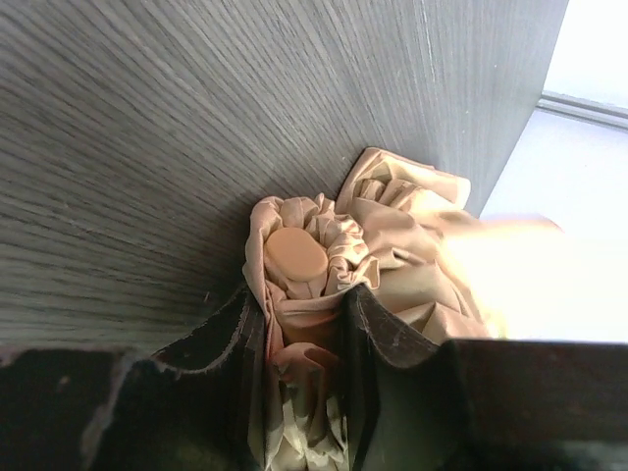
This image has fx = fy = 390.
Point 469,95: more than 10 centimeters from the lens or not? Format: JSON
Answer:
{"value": true}
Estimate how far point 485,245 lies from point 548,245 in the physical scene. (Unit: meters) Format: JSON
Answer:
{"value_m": 0.042}
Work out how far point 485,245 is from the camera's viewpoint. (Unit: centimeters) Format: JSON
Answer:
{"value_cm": 19.6}
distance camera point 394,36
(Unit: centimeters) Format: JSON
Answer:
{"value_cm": 16.5}
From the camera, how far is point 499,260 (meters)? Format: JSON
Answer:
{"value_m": 0.197}
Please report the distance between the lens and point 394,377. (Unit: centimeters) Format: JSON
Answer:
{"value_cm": 4.7}
